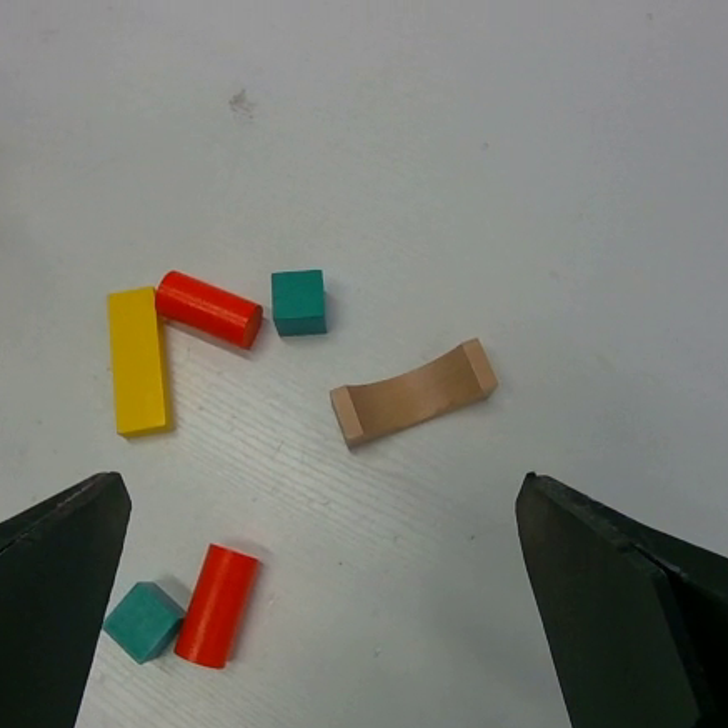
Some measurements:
If I rotate the picture 90 degrees clockwise, is the gripper above or below the yellow block at 135,332?
1) above 2) below

2

Pushing the yellow block at 135,332 away from the teal cube at 299,299: right or left, camera view?
1) left 2) right

1

If you read the photo like a line of Hebrew text, does the red cylinder at 229,573 come before or after the middle?
1) before 2) after

2

Should the camera pan right to bring the red cylinder at 229,573 to the centre of the shot?
1) yes 2) no

2

